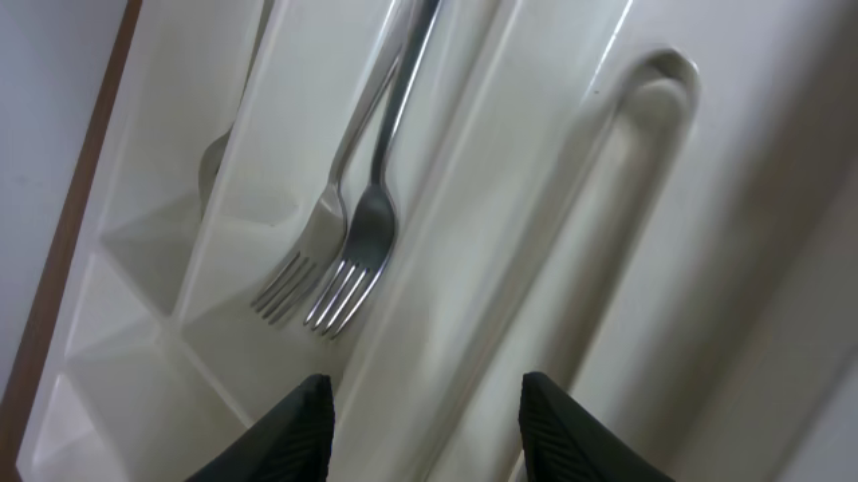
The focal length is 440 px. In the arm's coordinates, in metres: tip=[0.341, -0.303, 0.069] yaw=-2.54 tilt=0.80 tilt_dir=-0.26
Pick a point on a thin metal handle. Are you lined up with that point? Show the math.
Thin metal handle: at (380, 166)
Spot straight below the gripper: (537, 359)
Error right in the image ~ -0.068 m
Error up in the image ~ 0.078 m
Image right, in the arm's axes = (cos(yaw), sin(yaw)) = (cos(-2.54), sin(-2.54)) = (-0.824, -0.566)
Image up, in the arm's axes = (-sin(yaw), cos(yaw)) = (0.566, -0.824)
Move = error right * image right + error up * image up = -0.068 * (-0.824, -0.566) + 0.078 * (0.566, -0.824) = (0.100, -0.026) m
Target = tip + move = (0.341, -0.303) + (0.100, -0.026) = (0.441, -0.329) m
Length of the move = sqrt(0.100**2 + (-0.026)**2) = 0.103 m
Lined up (within 0.02 m)? 0.103 >= 0.02, so no
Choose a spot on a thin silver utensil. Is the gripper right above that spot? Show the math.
Thin silver utensil: at (368, 248)
Spot straight below the gripper: (537, 359)
Error right in the image ~ -0.074 m
Error up in the image ~ 0.042 m
Image right, in the arm's axes = (cos(yaw), sin(yaw)) = (cos(-2.54), sin(-2.54)) = (-0.824, -0.566)
Image up, in the arm's axes = (-sin(yaw), cos(yaw)) = (0.566, -0.824)
Move = error right * image right + error up * image up = -0.074 * (-0.824, -0.566) + 0.042 * (0.566, -0.824) = (0.085, 0.007) m
Target = tip + move = (0.341, -0.303) + (0.085, 0.007) = (0.426, -0.296) m
Length of the move = sqrt(0.085**2 + 0.007**2) = 0.085 m
Lined up (within 0.02 m)? 0.085 >= 0.02, so no
